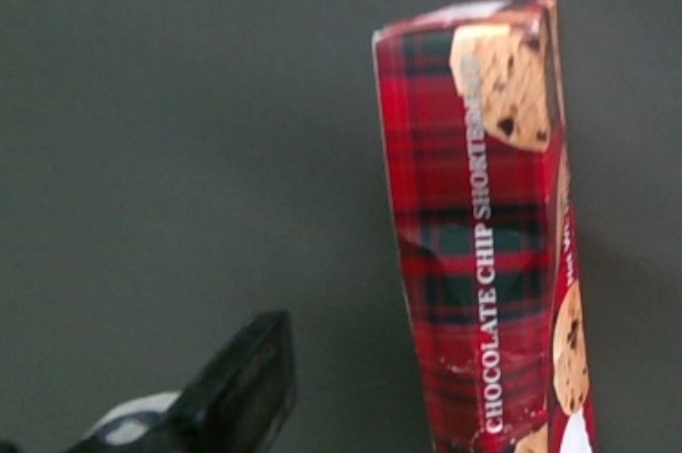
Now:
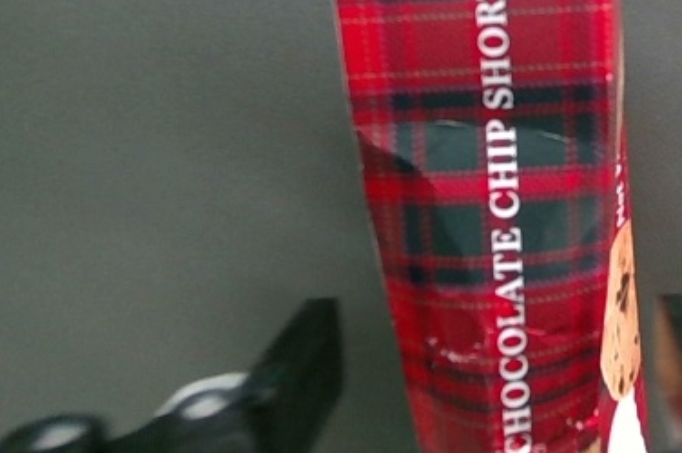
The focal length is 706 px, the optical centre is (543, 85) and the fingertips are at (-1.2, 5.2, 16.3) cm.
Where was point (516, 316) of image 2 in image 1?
[492, 343]
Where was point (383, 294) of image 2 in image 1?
[411, 330]
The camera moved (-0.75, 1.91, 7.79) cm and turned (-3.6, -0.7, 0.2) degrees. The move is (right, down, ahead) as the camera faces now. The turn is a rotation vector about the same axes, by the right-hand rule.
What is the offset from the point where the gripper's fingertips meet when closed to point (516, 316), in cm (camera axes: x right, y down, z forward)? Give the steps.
In image 1: (492, 343)
Lens distortion: small, but the shift is too small to rely on once the turn is undone
Estimated depth ≈ 12.0 cm
Right of the camera = (x - centre x) * depth / focal length = (516 - 543) * 12.0 / 706 = -0.5 cm
Down from the camera = (y - centre y) * depth / focal length = (316 - 85) * 12.0 / 706 = 3.9 cm
Offset = (right, down, depth) - fingertips = (-0.5, 3.9, 12.0) - (-1.2, 5.2, 16.3) = (0.7, -1.3, -4.3) cm
Between the fingers? no
